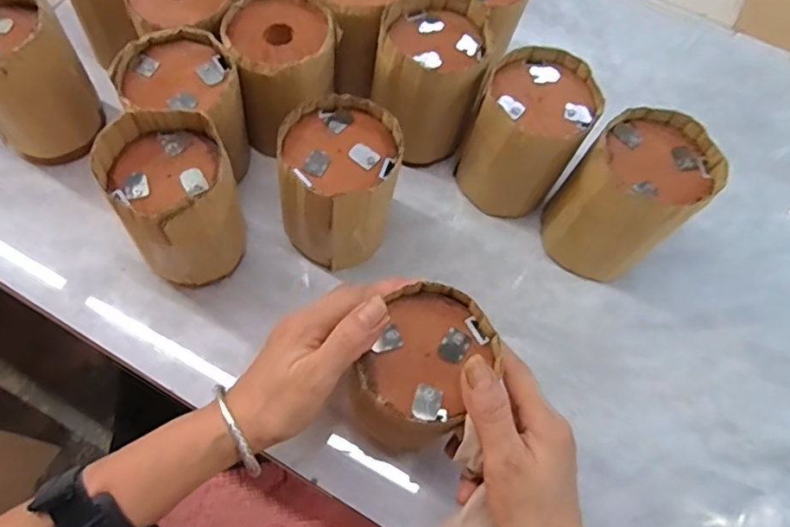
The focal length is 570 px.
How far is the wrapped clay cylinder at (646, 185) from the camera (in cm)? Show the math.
Edges: (556, 263), (698, 121)
Physical span ~ 15.4 cm
Apparent span = sqrt((698 - 556)**2 + (263 - 121)**2) = 201 px
Distance = focal length * physical span / apparent span = 570 * 15.4 / 201 = 43.7 cm
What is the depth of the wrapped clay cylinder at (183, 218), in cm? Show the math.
Edges: (130, 110), (225, 277)
Physical span ~ 14.0 cm
Apparent span = sqrt((225 - 130)**2 + (277 - 110)**2) = 192 px
Distance = focal length * physical span / apparent span = 570 * 14.0 / 192 = 41.6 cm
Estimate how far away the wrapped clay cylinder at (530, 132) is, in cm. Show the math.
Edges: (572, 54), (470, 203)
Physical span ~ 14.5 cm
Apparent span = sqrt((572 - 470)**2 + (203 - 54)**2) = 181 px
Distance = focal length * physical span / apparent span = 570 * 14.5 / 181 = 45.7 cm
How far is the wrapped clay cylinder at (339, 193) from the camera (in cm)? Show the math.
Edges: (339, 94), (339, 271)
Physical span ~ 13.4 cm
Apparent span = 271 - 94 = 177 px
Distance = focal length * physical span / apparent span = 570 * 13.4 / 177 = 43.2 cm
